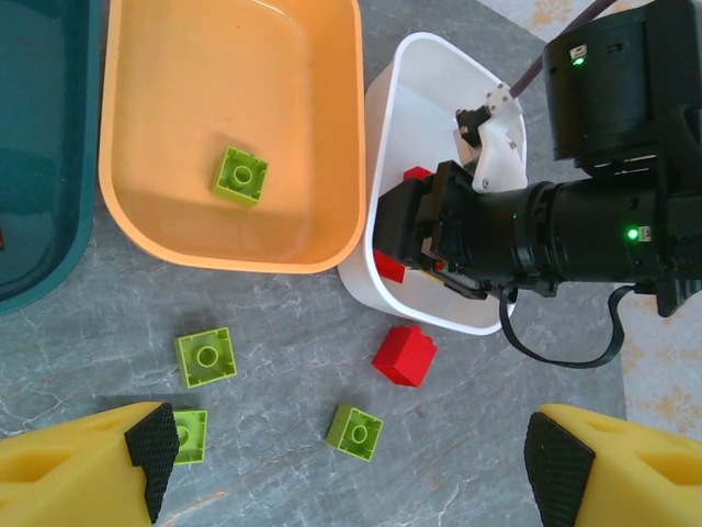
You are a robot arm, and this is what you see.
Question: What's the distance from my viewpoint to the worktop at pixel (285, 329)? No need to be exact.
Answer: 328 mm

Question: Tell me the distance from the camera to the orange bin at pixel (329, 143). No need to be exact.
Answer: 341 mm

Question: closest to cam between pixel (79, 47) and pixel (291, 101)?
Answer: pixel (79, 47)

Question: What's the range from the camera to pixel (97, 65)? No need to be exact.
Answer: 223 mm

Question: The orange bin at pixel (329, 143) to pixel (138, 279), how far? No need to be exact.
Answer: 173 mm

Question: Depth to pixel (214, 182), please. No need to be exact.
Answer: 299 mm

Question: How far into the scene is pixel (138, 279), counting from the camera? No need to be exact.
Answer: 279 mm

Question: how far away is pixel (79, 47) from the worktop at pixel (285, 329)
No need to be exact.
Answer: 230 mm

